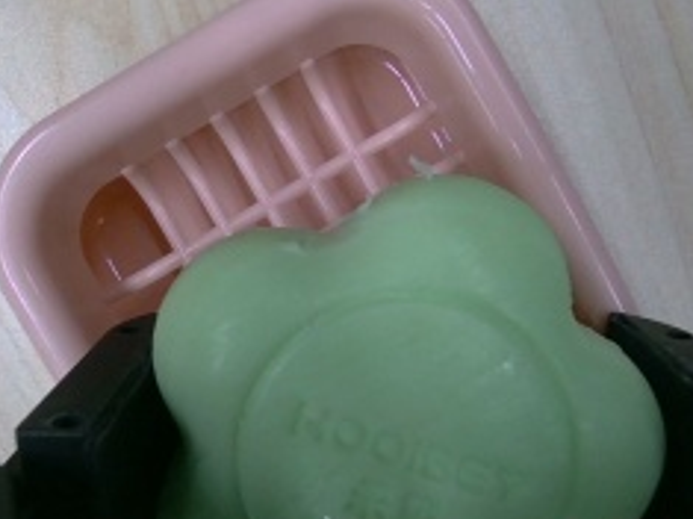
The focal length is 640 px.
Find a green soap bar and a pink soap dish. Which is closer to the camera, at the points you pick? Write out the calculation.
Green soap bar: pixel (423, 434), depth ≈ 6.6 cm
Pink soap dish: pixel (337, 89), depth ≈ 11.9 cm
Depths: 6.6 < 11.9
Closer to the camera: green soap bar
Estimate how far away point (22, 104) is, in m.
0.126
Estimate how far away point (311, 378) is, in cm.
6.7
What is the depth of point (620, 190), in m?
0.127
